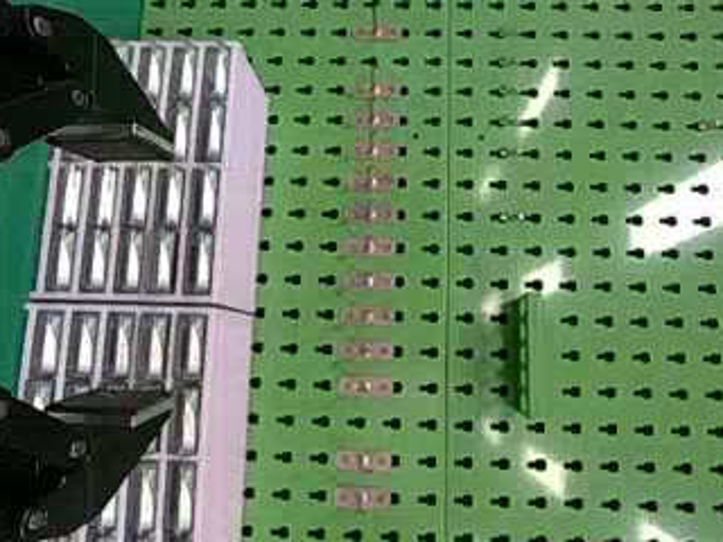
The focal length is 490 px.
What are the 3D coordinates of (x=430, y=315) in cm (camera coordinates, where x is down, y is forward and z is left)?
(6.4, 70.6, -10.1)

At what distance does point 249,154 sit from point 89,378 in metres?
0.34

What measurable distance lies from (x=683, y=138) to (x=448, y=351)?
1.575ft

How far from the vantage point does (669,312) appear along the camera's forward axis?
2.205 ft

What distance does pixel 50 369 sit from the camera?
0.56m

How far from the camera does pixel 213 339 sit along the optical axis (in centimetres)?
56.1

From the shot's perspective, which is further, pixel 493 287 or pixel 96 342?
pixel 493 287

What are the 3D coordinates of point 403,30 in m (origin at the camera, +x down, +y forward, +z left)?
(-0.384, 0.776, -0.067)

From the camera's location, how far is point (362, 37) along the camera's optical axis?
776 mm

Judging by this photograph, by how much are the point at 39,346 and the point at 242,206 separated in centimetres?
28.5

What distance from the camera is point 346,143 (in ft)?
2.46

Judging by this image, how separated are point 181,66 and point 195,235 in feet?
0.74

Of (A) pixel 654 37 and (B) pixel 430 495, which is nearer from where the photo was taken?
(B) pixel 430 495

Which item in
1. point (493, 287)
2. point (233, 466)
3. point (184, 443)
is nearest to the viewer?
point (184, 443)

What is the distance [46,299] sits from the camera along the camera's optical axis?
0.58 metres

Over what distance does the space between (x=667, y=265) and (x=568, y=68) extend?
33.7 cm

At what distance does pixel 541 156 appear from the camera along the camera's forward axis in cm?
72.3

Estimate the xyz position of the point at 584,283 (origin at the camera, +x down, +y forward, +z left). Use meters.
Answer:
(0.018, 0.688, -0.321)

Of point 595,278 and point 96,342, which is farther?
point 595,278

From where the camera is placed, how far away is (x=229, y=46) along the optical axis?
0.62 meters

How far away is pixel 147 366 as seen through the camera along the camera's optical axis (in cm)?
55.2

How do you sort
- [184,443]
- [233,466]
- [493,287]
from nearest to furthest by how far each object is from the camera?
[184,443]
[233,466]
[493,287]

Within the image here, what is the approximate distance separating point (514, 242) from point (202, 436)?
0.48 meters
